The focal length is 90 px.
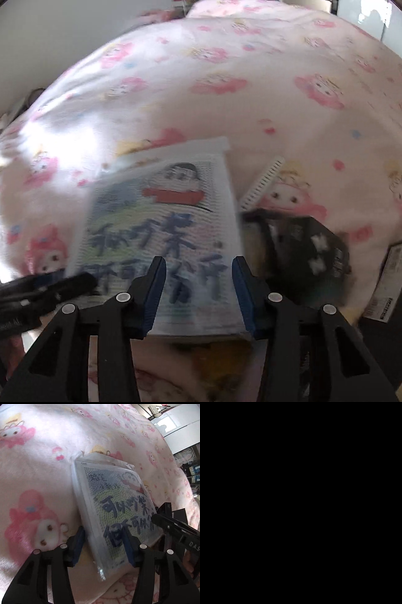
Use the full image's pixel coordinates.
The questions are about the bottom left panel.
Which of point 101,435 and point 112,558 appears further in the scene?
point 101,435

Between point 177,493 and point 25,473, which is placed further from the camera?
point 177,493

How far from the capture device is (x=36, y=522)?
3.00 inches

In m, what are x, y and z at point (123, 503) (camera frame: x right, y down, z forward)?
(0.032, 0.000, 0.129)

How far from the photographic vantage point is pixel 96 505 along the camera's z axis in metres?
0.111

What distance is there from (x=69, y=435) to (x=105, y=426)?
117mm

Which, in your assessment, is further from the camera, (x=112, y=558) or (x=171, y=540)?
(x=171, y=540)

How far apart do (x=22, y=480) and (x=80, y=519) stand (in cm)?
8.5

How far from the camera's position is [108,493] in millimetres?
121

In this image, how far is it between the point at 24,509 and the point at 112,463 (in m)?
0.155

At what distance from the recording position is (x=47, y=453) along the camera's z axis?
0.098m

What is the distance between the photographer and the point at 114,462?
0.556 ft

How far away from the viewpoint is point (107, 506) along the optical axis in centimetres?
11.7

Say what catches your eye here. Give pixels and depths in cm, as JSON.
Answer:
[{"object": "pink blanket", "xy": [33, 457], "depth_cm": 8.6}, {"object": "flat packet", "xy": [115, 508], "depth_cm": 12.0}]

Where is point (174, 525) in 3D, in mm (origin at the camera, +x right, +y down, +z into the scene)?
(90, 26, 86)

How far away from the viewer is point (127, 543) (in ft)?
0.284

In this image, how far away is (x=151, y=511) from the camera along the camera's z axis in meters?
0.162

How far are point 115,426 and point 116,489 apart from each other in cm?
25.0
